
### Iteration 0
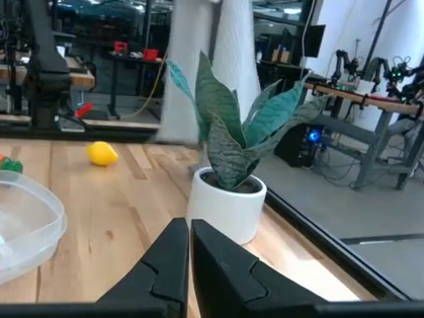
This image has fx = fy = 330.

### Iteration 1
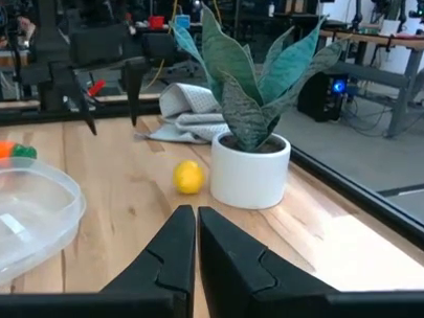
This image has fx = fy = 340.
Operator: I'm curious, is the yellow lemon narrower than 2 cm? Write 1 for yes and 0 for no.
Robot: 0
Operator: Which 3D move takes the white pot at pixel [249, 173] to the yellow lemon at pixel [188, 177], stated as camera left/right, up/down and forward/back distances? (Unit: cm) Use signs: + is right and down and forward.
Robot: [-7.1, +0.5, +3.2]
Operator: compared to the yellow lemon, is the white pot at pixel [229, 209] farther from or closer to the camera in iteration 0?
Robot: closer
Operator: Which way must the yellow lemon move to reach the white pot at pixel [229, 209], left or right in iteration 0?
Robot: right
